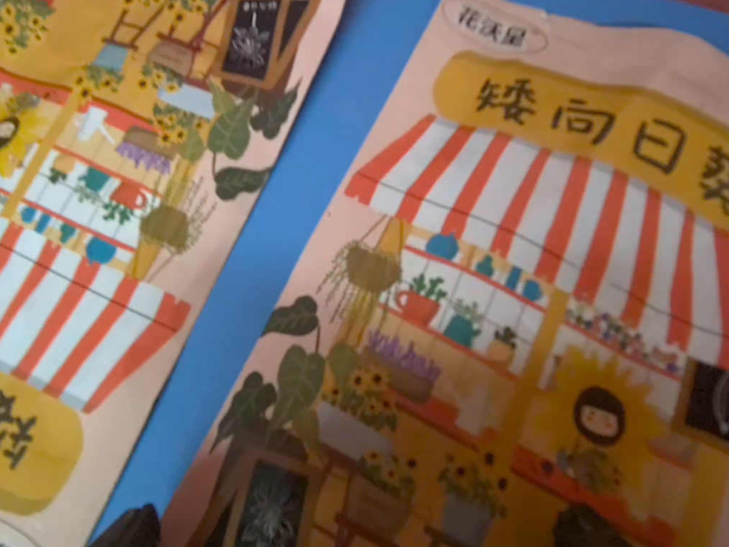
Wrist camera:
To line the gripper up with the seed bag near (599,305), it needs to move 5.5 centimeters to the right.
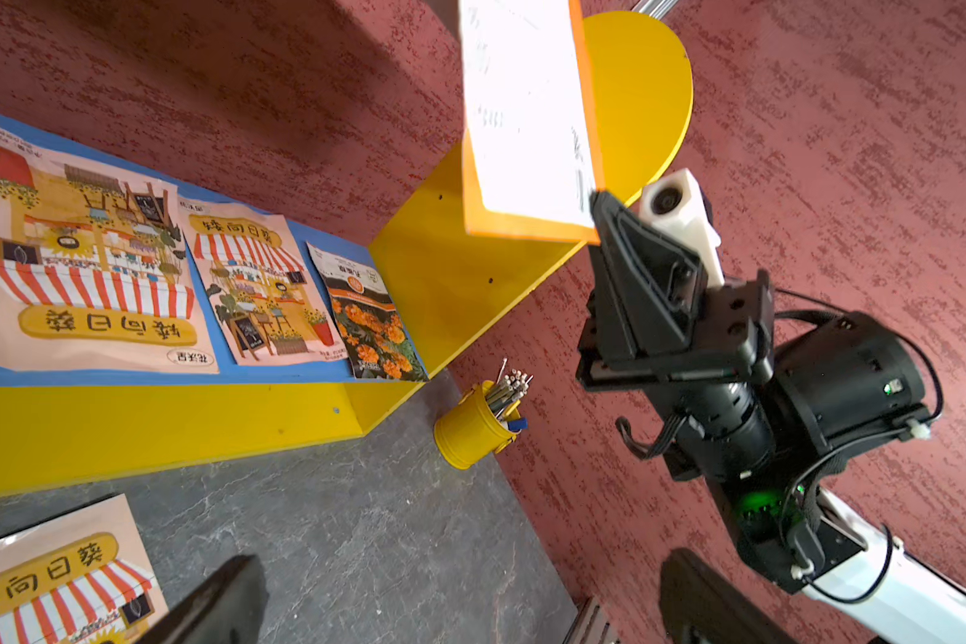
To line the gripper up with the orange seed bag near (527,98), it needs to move 2.7 centimeters to the right.
